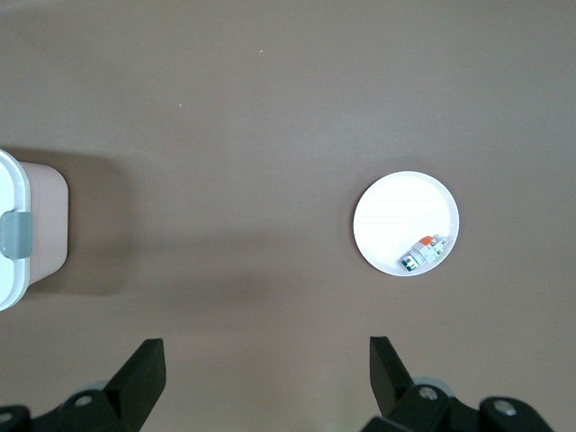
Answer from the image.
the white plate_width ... 183 mm
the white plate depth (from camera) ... 614 mm
